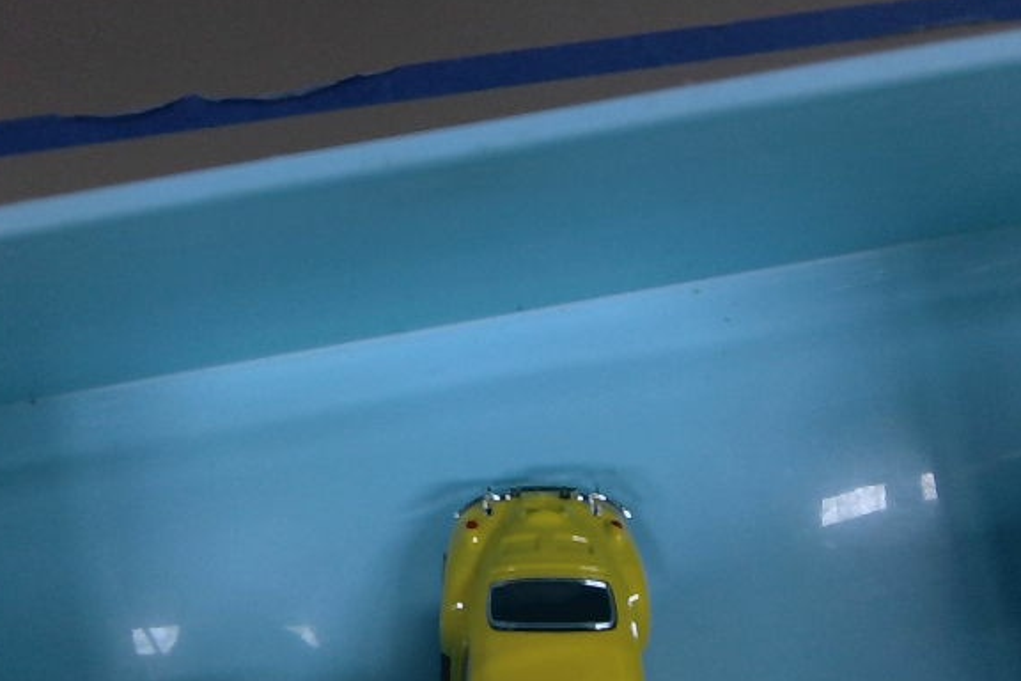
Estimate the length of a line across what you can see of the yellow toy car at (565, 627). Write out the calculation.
Physical size: about 4.3 cm
Endpoints: (440, 627), (647, 627)
Size in pixels = 647 - 440 = 207 px
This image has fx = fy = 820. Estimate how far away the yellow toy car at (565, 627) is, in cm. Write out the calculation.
Distance from the camera = focal length * physical size / size in pixels = 820 * 4.3 / 207 = 17.0 cm
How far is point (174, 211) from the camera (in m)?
0.118
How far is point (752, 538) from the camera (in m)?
0.203
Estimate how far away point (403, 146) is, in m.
0.116
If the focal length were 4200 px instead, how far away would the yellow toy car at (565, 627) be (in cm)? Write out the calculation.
Distance from the camera = focal length * physical size / size in pixels = 4200 * 4.3 / 207 = 87.2 cm
